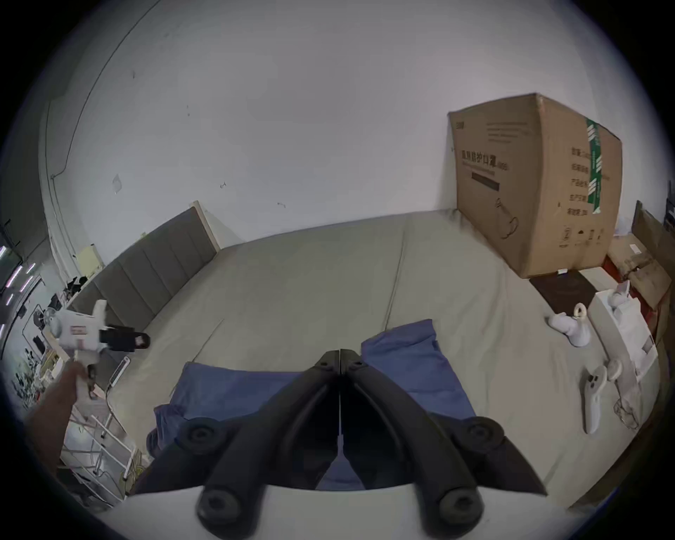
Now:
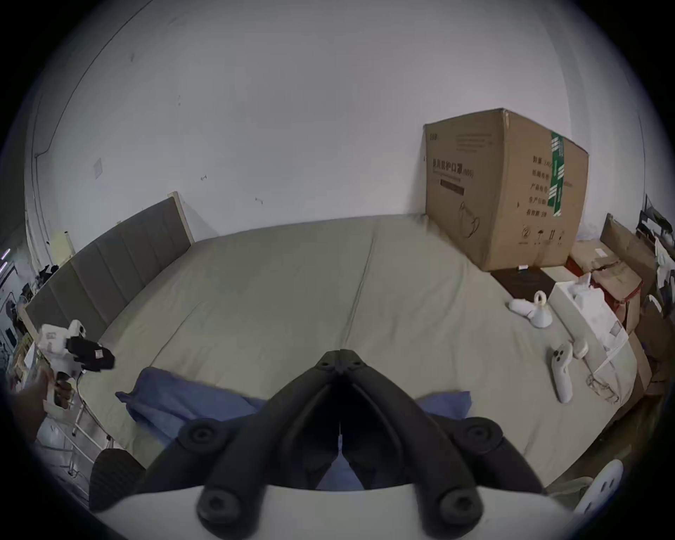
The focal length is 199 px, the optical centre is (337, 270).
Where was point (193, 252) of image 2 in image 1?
[219, 260]
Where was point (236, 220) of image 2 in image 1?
[260, 226]
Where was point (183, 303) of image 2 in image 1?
[209, 318]
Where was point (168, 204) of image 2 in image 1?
[190, 213]
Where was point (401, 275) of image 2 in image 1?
[435, 286]
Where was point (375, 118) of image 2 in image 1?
[395, 109]
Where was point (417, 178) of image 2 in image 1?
[446, 171]
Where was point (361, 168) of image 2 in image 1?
[385, 164]
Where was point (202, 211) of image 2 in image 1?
[225, 219]
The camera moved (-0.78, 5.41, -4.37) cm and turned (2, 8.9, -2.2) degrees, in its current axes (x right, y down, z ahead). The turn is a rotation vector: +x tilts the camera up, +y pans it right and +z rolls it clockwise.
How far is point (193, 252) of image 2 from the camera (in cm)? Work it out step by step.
Same point in image 1: (219, 260)
Lens distortion: too large to triangulate
Depth by eye ≈ 96.4 cm
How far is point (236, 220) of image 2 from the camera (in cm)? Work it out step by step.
Same point in image 1: (260, 226)
Lens distortion: too large to triangulate
Depth by eye ≈ 109.9 cm
